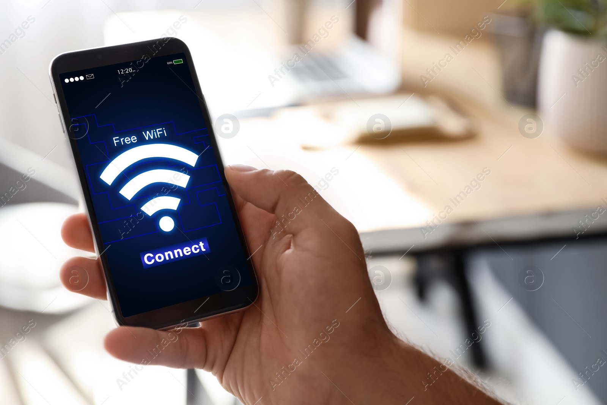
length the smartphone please 147 millimeters
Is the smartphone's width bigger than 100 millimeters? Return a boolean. false
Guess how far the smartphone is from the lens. 369 millimeters
